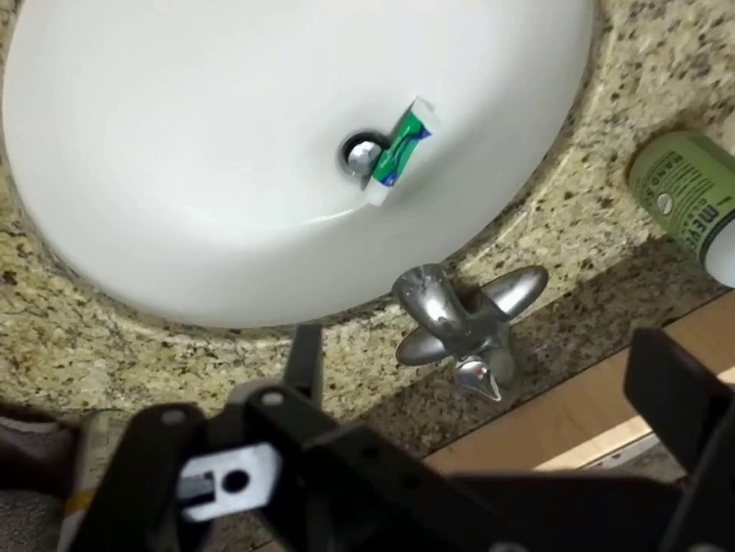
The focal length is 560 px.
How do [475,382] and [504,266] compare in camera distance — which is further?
[504,266]

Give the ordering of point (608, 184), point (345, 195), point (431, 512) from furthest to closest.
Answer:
point (345, 195) > point (608, 184) > point (431, 512)

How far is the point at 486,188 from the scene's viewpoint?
490 millimetres

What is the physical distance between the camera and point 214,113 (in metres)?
0.481

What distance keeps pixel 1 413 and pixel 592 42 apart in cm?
55.9

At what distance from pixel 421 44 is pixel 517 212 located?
0.173 metres

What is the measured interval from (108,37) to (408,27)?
241mm

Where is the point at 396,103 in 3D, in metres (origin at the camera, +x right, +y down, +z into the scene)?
(0.027, -0.162, 0.527)

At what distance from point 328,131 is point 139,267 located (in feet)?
0.688

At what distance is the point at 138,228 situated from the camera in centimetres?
46.9

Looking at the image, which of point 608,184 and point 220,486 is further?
point 608,184

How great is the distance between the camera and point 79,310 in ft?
1.443

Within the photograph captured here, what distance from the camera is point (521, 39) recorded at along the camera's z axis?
0.447m

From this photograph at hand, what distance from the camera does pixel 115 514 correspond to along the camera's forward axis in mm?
84

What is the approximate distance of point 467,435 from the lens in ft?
1.620

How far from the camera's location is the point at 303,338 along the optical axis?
5.74 inches

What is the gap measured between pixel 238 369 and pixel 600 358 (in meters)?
0.317

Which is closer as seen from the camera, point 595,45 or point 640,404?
point 640,404

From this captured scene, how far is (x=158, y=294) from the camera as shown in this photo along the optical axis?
1.567ft

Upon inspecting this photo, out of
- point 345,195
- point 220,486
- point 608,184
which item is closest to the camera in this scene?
point 220,486

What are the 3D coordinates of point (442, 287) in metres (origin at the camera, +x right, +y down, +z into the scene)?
(0.053, 0.008, 0.400)

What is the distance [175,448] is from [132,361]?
425 millimetres

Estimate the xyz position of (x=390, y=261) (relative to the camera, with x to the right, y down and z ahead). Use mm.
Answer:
(22, -14, 538)
